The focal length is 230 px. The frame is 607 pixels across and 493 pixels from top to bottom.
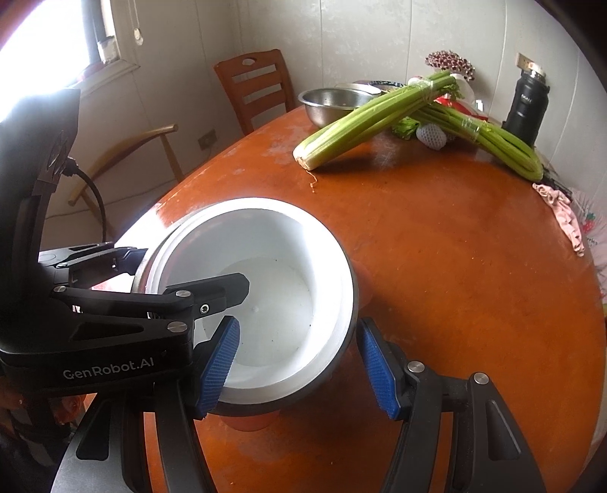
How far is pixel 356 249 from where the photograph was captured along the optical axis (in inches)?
9.46

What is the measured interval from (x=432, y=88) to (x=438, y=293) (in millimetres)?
370

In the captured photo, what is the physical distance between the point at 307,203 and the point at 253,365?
0.685 feet

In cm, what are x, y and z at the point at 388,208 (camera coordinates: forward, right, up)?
(27.4, 11.1, 6.4)

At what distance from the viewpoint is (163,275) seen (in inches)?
4.52

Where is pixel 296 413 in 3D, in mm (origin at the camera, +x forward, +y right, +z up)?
(153, -2, -118)

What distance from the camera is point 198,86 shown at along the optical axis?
0.812m

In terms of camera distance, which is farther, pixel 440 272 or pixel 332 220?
pixel 332 220

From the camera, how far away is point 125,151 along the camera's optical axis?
25.09 inches

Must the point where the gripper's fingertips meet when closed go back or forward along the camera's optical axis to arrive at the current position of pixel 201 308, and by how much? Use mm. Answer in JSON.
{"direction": "back", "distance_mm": 27}

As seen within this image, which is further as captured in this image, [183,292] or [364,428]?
[364,428]

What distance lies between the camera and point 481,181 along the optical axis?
31.2cm

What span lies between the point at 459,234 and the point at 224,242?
0.270m

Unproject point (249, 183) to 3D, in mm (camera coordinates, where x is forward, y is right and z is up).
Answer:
(320, -72, 110)

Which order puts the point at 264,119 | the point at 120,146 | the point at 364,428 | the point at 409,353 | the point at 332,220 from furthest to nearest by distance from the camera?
the point at 264,119
the point at 120,146
the point at 332,220
the point at 409,353
the point at 364,428

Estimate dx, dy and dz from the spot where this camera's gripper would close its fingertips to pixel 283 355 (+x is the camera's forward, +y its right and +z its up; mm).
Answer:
(1, -11, -20)

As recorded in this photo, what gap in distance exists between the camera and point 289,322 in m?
0.138

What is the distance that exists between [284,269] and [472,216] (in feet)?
0.936

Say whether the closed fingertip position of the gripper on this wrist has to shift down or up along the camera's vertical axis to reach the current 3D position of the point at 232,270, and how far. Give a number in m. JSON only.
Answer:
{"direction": "up", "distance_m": 0.029}

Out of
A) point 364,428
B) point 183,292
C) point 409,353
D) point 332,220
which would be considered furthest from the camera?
point 332,220

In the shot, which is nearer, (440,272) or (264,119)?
(440,272)

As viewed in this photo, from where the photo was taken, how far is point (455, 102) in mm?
343

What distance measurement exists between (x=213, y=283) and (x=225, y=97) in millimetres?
1289

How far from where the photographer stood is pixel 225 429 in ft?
0.477

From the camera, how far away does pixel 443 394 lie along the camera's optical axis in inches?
2.41

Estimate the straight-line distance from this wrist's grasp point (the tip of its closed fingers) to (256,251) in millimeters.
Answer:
56

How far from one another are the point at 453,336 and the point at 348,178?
0.799ft
